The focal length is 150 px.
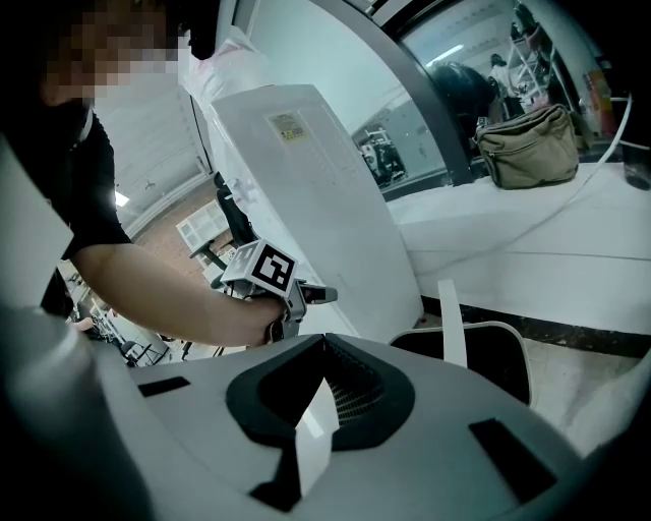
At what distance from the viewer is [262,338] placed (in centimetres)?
18.6

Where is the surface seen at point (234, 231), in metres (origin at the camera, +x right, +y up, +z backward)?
(-0.697, 0.203, -1.078)

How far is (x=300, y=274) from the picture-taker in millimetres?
359

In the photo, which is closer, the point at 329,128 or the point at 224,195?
the point at 329,128

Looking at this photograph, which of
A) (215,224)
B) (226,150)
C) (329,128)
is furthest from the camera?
(215,224)

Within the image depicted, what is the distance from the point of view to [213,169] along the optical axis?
2.669 m

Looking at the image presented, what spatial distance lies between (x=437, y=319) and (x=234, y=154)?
0.743 meters

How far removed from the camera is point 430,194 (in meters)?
0.462

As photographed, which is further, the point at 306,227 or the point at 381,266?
the point at 381,266

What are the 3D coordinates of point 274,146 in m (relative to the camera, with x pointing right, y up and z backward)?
(-0.094, 0.208, -0.241)

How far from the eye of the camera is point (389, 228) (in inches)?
15.46

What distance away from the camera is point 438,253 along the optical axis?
0.358 metres

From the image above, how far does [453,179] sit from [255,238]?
1.353m

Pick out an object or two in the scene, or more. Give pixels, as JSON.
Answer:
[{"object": "bin", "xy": [479, 357]}]

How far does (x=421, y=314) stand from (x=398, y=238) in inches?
13.00

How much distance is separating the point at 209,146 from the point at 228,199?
2.334 meters

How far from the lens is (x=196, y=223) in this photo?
2.687 m

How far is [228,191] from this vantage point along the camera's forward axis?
1048 millimetres
